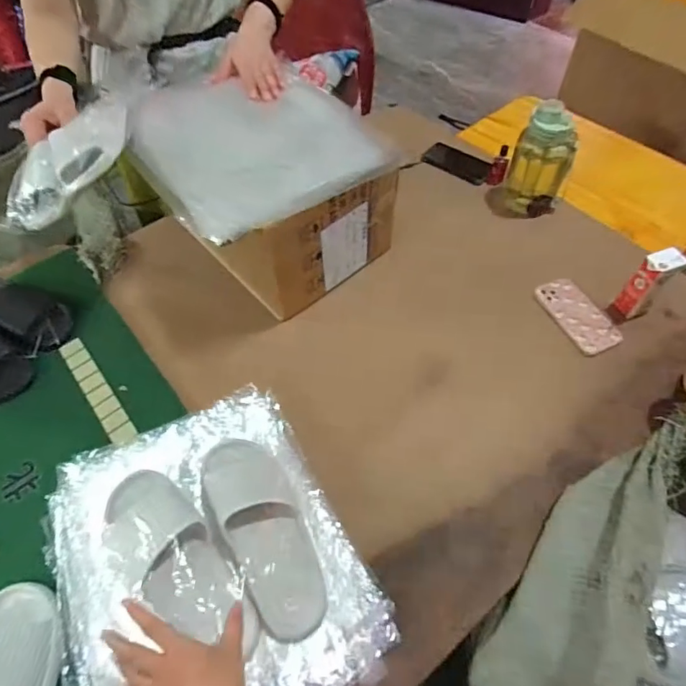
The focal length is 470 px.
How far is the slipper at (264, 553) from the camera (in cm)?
63.0
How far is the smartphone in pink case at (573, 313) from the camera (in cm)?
84.7
